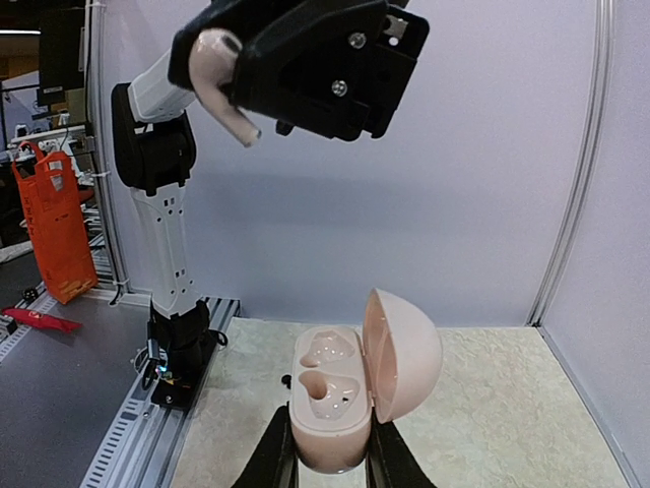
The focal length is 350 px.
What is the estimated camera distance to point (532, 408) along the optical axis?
49.6 cm

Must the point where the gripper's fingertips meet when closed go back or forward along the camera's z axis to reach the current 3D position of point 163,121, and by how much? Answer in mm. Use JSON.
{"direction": "forward", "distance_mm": 267}

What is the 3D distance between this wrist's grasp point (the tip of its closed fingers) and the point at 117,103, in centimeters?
40.5

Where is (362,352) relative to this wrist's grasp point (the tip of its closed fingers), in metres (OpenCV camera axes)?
(0.009, -0.022, 0.000)

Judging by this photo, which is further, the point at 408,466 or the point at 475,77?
the point at 475,77

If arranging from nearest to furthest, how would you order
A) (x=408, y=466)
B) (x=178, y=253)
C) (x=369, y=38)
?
(x=408, y=466)
(x=369, y=38)
(x=178, y=253)

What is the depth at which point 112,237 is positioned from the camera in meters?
0.688

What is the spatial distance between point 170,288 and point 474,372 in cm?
55.1

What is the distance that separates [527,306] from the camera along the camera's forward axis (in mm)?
752

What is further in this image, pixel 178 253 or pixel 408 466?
pixel 178 253

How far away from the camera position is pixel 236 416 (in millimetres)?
482

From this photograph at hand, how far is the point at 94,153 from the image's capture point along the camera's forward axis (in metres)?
0.599

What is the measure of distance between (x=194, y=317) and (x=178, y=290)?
2.28 inches

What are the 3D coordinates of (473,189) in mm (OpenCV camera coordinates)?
(290, -105, 635)

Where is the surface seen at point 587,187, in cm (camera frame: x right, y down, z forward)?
(55.9, -11.9, 59.1)

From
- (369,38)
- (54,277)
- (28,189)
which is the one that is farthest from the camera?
(54,277)

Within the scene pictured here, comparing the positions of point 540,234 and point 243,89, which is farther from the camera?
point 540,234

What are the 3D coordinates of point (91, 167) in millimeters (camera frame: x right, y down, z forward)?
(-494, -160, 604)

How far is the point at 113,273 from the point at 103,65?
47.5 centimetres

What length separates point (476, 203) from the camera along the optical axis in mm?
647

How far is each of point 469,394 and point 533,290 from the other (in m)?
0.350

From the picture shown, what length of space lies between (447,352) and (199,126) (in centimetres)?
65.2

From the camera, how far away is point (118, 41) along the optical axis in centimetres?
52.1

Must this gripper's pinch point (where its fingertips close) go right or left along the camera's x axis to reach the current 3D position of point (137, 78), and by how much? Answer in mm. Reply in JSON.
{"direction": "left", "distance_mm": 212}

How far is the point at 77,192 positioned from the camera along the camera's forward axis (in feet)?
2.128

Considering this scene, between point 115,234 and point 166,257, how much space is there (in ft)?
1.210

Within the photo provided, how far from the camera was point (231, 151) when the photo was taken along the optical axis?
2.040ft
